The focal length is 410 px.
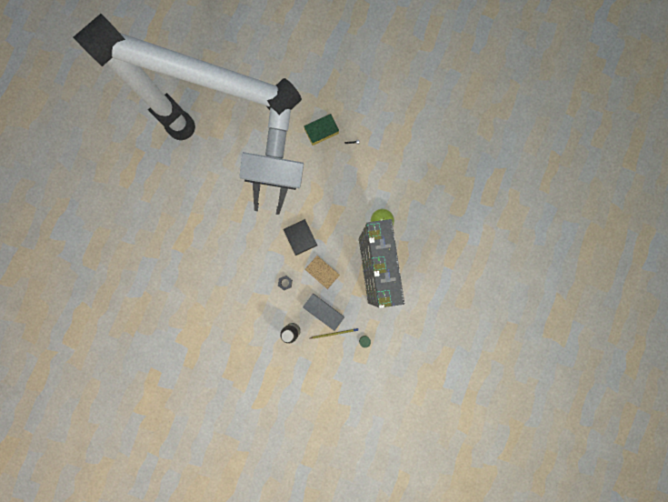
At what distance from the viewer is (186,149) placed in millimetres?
1266

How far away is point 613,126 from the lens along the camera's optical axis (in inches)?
50.39

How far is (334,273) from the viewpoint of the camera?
1.21 metres

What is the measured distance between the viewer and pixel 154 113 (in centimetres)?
112.2

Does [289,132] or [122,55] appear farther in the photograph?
[289,132]

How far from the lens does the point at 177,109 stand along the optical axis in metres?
1.14

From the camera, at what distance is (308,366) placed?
47.54 inches

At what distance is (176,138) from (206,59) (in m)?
0.27

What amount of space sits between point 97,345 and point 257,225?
0.58 meters

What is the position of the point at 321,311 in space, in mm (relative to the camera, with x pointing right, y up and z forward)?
(-36, -173, 1176)

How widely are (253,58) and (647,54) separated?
126.4cm

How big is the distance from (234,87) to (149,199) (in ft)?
1.69

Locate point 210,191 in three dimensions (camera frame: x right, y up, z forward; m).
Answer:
(-0.373, 0.180, 1.254)

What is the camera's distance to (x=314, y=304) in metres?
1.18

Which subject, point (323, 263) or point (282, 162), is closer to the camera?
point (282, 162)

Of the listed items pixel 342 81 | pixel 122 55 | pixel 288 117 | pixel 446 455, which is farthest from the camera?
pixel 342 81

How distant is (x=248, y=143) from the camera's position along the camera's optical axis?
1269 mm
